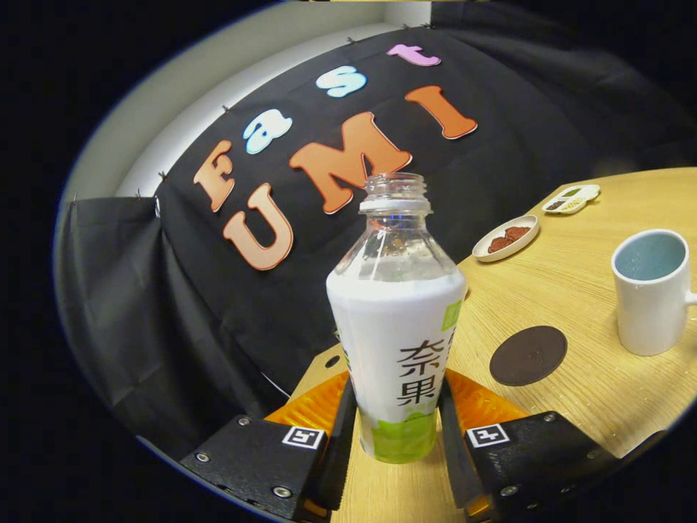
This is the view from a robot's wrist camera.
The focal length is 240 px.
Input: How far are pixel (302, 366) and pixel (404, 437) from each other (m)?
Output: about 0.834 meters
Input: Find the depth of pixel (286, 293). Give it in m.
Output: about 0.819 meters
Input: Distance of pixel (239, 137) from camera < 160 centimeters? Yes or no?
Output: yes
